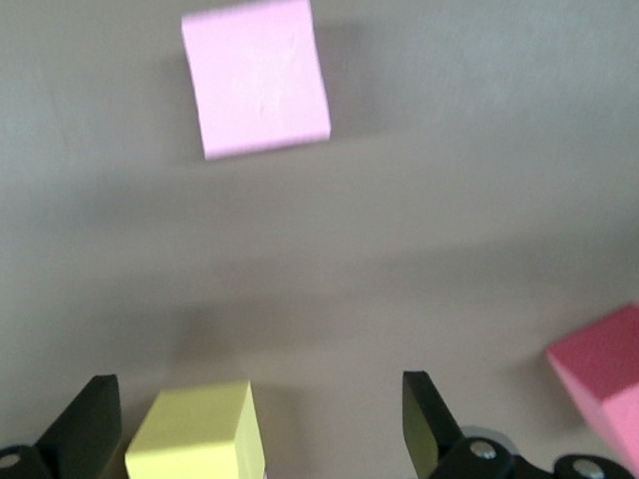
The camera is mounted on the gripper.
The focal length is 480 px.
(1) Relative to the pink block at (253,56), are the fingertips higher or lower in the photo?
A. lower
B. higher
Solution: A.
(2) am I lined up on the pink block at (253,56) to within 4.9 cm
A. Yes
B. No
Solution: B.
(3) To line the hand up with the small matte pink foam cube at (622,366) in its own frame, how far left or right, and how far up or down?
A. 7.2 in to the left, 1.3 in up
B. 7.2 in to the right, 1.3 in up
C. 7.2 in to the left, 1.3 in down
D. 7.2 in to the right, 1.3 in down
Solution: D.
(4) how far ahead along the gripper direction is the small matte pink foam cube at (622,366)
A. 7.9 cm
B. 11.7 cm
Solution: A.
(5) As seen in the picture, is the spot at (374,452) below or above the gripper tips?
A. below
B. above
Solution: A.
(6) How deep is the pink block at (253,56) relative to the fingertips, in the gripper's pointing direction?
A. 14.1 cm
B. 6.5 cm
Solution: B.
